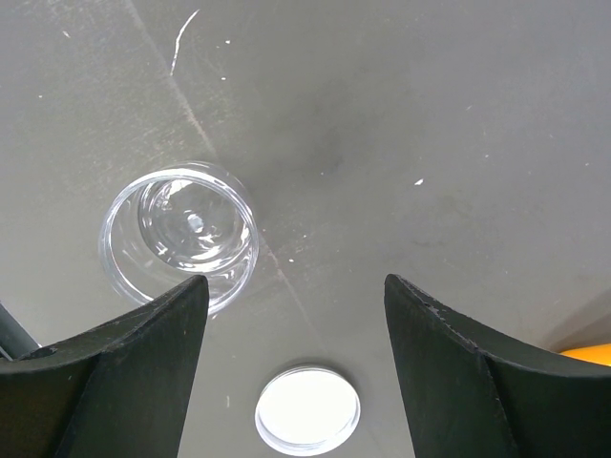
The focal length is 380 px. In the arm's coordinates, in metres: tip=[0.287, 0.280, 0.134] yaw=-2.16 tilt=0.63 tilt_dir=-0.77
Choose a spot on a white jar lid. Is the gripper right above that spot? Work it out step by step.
White jar lid: at (308, 407)
Spot straight below the gripper: (276, 218)
Offset right in the image ≈ 0.025 m
Offset up in the image ≈ -0.164 m
Image right, in the arm's axes = (cos(yaw), sin(yaw)) = (cos(-2.16), sin(-2.16)) = (-0.556, -0.831)
Image up, in the arm's axes = (-sin(yaw), cos(yaw)) = (0.831, -0.556)
Move = offset right × image right + offset up × image up = 0.025 × (-0.556, -0.831) + (-0.164) × (0.831, -0.556) = (-0.150, 0.070) m
Target = tip + move = (0.287, 0.280) + (-0.150, 0.070) = (0.137, 0.350) m
Distance to move = √((-0.150)² + 0.070²) = 0.166 m
Lined up (within 0.02 m)? 0.166 ≥ 0.02, so no
